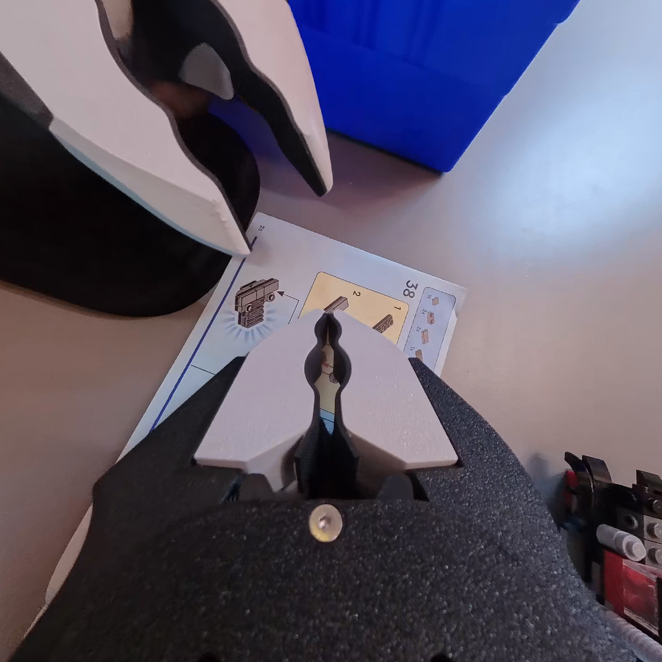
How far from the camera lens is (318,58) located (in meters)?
0.135

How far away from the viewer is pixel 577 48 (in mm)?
211

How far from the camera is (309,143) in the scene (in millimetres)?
97

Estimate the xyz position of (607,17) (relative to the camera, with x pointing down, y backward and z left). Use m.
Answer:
(-0.249, -0.221, -0.220)

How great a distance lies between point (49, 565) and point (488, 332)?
8.89 inches

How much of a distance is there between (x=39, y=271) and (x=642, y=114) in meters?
0.382

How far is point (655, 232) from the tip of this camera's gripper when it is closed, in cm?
21.2

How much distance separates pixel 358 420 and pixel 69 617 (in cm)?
6.0

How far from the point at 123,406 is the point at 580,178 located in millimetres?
297

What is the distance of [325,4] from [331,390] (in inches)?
6.54

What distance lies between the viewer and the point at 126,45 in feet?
0.332

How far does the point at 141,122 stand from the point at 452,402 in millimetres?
116

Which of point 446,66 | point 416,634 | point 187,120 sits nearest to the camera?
point 416,634

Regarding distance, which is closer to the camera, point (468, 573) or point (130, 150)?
point (468, 573)

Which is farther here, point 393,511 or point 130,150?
point 130,150

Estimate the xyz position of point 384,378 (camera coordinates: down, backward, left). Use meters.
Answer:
(0.015, -0.088, -0.017)

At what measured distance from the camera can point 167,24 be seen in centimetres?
9.6

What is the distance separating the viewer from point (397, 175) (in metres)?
0.173

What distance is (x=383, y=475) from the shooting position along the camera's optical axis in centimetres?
6.7

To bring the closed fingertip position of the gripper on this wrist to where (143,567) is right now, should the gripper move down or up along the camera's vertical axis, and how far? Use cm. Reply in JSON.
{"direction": "down", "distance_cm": 4.6}

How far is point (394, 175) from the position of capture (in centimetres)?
17.3

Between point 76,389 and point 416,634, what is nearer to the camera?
point 416,634

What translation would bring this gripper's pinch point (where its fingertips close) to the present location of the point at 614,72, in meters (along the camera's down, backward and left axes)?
(-0.184, -0.062, -0.213)

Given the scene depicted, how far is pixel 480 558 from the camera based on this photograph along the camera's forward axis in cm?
4.6

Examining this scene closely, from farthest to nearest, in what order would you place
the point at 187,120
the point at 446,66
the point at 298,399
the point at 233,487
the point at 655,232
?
the point at 655,232
the point at 187,120
the point at 446,66
the point at 298,399
the point at 233,487

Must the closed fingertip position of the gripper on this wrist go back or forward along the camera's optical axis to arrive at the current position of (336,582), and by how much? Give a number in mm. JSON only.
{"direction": "back", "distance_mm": 101}

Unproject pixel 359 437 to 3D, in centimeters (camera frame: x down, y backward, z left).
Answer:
(2.7, -6.9, -0.7)
